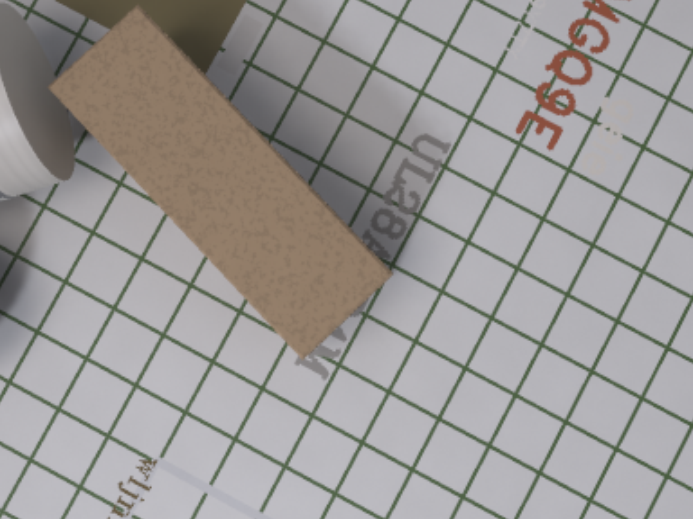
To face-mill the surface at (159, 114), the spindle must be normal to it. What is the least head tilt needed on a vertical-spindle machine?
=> about 0°
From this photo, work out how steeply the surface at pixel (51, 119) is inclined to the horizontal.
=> about 90°
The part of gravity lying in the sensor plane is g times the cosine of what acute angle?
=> about 87°
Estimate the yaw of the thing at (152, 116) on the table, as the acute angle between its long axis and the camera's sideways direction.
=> about 47°
